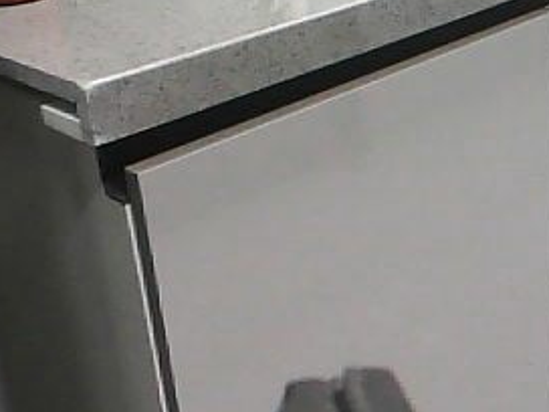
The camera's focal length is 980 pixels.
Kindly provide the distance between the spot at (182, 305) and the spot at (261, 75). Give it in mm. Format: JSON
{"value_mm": 182}
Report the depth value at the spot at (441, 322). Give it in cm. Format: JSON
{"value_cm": 95.6}
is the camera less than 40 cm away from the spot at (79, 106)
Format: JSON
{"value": false}
